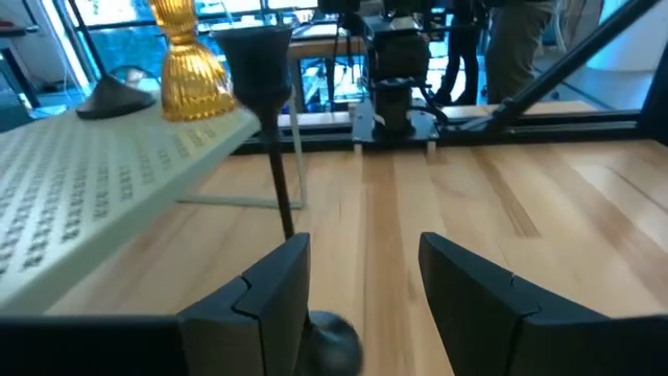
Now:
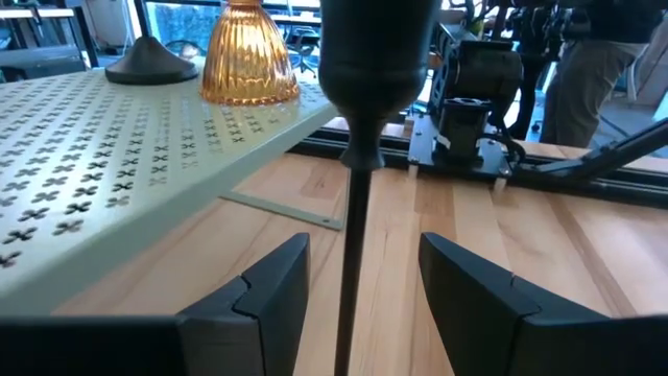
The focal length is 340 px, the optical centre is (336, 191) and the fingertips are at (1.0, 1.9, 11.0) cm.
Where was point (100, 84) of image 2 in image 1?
[75, 123]
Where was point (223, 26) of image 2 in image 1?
[170, 60]
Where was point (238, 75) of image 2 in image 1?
[189, 96]
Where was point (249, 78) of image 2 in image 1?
[199, 97]
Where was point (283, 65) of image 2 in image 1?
[223, 82]
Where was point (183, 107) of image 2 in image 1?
[150, 129]
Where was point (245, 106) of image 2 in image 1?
[200, 119]
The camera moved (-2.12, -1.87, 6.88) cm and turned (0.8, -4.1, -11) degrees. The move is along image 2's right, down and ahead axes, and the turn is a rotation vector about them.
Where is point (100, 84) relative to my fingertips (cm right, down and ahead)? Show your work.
In image 1: (75, 123)
Lens distortion: small
Corrected for the turn = (75, 123) rotated by (-0.8, 4.1, 11) degrees = (128, 87)
Disparity in x = 128 - 100 = 28 px
Pixels from centre = 128 - 336 = -208 px
Depth = (focal length * move right - pixels from centre * move ahead) / disparity = (340 * (-2.12) - (-208) * 6.88) / 28 = (-720.8 - (-1431.04)) / 28 = 710.24 / 28 = 25.4 cm
Right of the camera: about -17.9 cm
Down from the camera: about -8.2 cm
Offset = (right, down, depth) - fingertips = (-17.9, -8.2, 25.4) - (1.0, 1.9, 11.0) = (-18.9, -10.1, 14.4) cm
Between the fingers? no
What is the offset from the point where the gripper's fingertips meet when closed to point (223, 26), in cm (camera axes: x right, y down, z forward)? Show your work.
In image 1: (170, 60)
Lens distortion: small
Corrected for the turn = (170, 60) rotated by (-0.8, 4.1, 11) degrees = (226, 43)
Disparity in y = 43 - 26 = 17 px
Pixels from centre = 43 - 191 = -148 px
Depth = (focal length * move down - pixels from centre * move ahead) / disparity = (340 * (-1.87) - (-148) * 6.88) / 17 = (-635.8 - (-1018.24)) / 17 = 382.44 / 17 = 22.5 cm
Right of the camera: about -7.6 cm
Down from the camera: about -11.1 cm
Offset = (right, down, depth) - fingertips = (-7.6, -11.1, 22.5) - (1.0, 1.9, 11.0) = (-8.6, -13.0, 11.5) cm
Between the fingers? no
